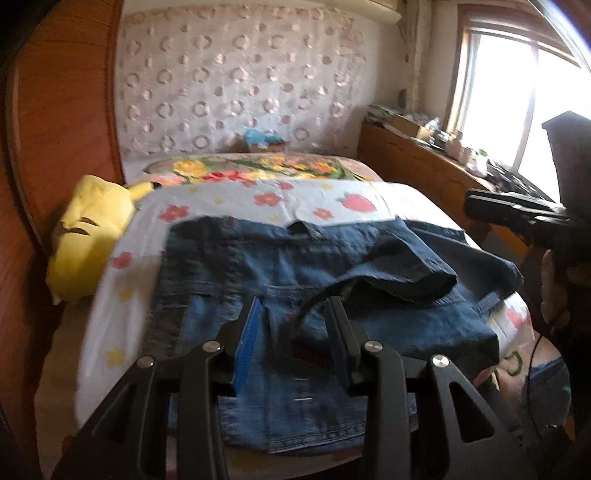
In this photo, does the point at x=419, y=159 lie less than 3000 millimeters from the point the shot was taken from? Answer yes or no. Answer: yes
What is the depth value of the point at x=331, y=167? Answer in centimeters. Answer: 135.8
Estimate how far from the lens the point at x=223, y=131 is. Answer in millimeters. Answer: 1769
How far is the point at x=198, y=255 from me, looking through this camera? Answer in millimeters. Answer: 226
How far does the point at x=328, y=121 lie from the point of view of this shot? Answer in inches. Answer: 75.7
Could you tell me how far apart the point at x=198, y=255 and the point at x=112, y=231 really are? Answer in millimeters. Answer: 430
